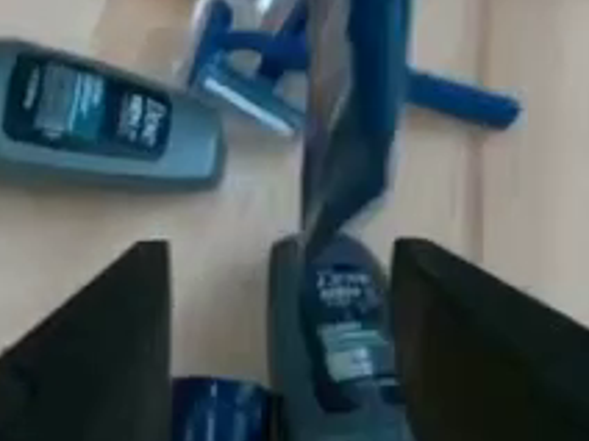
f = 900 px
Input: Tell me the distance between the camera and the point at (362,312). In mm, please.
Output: It's about 247 millimeters away.
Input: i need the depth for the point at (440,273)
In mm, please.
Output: The camera is 97 millimeters from the point at (440,273).
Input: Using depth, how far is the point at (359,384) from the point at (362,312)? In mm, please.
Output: 24 millimeters
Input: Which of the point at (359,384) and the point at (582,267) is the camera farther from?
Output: It's the point at (582,267).
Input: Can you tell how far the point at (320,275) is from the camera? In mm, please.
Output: Roughly 257 millimeters.
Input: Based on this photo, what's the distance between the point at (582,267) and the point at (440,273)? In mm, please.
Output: I'd say 215 millimeters.
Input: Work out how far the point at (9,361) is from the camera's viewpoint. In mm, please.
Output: Maybe 74 millimeters.
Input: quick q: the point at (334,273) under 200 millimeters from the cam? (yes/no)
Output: No
